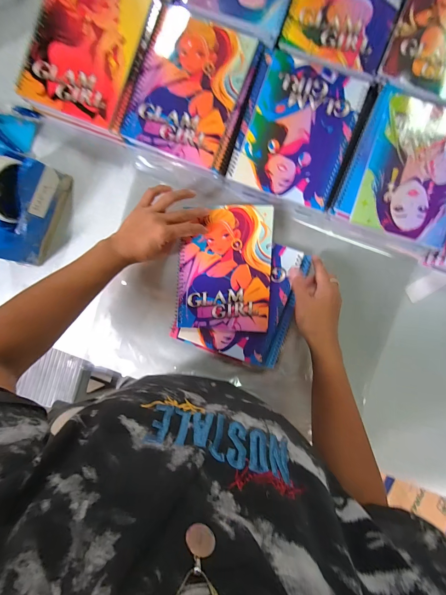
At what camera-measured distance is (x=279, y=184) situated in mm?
401

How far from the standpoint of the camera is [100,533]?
0.148m

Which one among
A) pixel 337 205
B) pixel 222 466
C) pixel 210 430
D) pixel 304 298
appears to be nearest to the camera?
pixel 222 466

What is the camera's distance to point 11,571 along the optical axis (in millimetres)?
122

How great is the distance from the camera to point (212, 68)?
0.391 metres

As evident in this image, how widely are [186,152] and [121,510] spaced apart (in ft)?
1.397

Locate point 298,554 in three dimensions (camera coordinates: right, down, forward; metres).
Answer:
(0.047, 0.159, 0.163)

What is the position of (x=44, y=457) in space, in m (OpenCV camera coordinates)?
(-0.120, 0.107, 0.177)

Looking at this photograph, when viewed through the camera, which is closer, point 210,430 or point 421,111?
point 210,430

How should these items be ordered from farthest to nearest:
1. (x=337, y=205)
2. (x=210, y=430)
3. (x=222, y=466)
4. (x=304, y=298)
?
1. (x=337, y=205)
2. (x=304, y=298)
3. (x=210, y=430)
4. (x=222, y=466)

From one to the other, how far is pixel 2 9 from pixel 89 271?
1.494ft

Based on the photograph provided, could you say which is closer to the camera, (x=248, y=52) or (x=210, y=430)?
(x=210, y=430)

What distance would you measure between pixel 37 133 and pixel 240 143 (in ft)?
1.104

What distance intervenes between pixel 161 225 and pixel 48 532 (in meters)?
0.319

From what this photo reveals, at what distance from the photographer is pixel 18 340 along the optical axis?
278 mm

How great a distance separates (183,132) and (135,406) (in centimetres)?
38.4

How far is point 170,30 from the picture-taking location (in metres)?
0.383

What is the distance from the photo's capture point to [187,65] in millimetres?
389

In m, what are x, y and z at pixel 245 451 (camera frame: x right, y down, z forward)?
(0.020, 0.136, 0.233)

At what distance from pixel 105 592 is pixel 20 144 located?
56.3 centimetres

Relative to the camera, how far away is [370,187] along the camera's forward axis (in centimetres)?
40.0

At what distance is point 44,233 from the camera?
1.406 ft

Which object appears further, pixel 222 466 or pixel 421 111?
pixel 421 111
